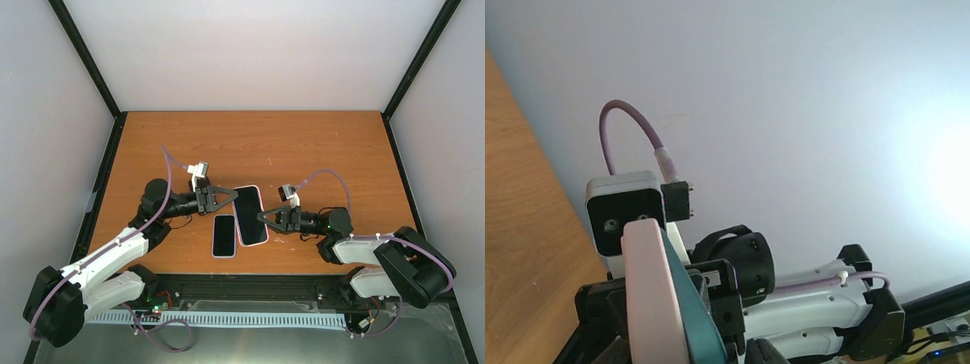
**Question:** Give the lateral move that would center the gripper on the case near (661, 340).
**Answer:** Left by 6 mm.

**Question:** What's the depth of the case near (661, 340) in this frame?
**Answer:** 78 mm.

